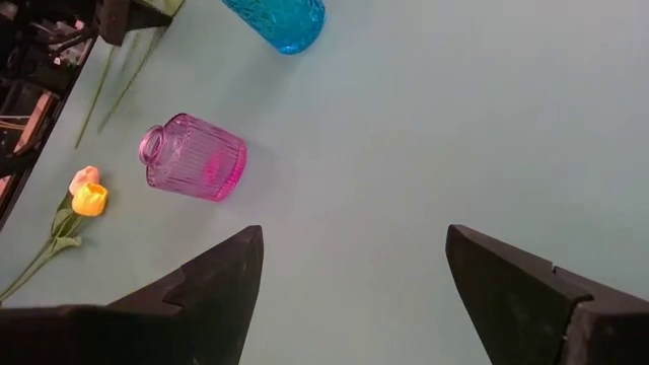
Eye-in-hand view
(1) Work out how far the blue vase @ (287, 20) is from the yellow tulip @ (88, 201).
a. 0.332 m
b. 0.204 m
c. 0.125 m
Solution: a. 0.332 m
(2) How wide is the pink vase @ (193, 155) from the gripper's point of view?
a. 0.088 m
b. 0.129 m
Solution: a. 0.088 m
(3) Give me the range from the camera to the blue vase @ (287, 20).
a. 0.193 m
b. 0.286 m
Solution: b. 0.286 m
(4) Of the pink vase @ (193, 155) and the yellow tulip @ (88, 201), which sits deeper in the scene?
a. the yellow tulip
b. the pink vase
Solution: a. the yellow tulip
